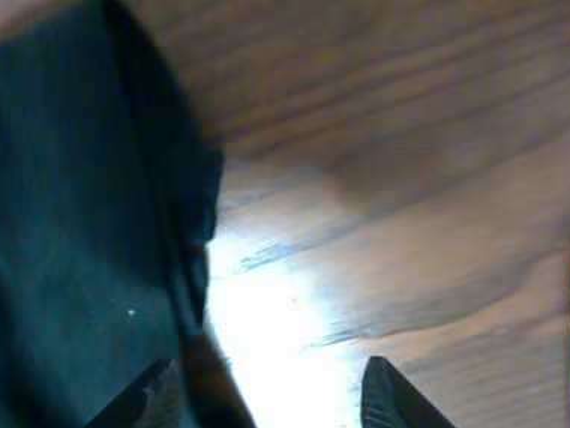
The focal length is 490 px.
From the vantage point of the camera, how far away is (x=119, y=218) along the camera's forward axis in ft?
0.41

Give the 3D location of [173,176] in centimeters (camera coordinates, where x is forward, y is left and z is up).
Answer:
(12.5, 2.9, 1.0)

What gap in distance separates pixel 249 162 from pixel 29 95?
5.7 cm

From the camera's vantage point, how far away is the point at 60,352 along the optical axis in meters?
0.14

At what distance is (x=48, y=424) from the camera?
0.14 meters

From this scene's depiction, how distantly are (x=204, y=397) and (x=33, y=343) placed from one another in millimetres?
52

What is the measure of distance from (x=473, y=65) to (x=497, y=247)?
5.1 centimetres

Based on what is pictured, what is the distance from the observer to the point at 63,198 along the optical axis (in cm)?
12.1

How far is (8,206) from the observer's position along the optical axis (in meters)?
0.12

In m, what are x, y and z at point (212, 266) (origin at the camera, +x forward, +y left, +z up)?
(0.136, 0.020, -0.015)

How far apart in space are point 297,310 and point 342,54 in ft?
0.23

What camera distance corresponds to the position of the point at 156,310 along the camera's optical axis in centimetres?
13.3

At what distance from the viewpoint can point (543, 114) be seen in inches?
5.16

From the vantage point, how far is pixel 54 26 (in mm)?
116

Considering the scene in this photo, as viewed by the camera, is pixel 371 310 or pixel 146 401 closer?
pixel 146 401

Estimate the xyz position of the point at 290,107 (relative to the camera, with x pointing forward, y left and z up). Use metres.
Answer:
(0.127, -0.001, 0.028)

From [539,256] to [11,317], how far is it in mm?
149

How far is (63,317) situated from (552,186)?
140 millimetres

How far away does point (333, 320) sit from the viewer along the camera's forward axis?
0.14 metres

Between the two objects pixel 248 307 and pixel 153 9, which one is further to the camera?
pixel 248 307

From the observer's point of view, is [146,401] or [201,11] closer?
[146,401]

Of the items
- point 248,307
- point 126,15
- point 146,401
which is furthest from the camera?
point 248,307

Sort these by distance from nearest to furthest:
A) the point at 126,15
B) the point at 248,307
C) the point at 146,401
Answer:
1. the point at 146,401
2. the point at 126,15
3. the point at 248,307
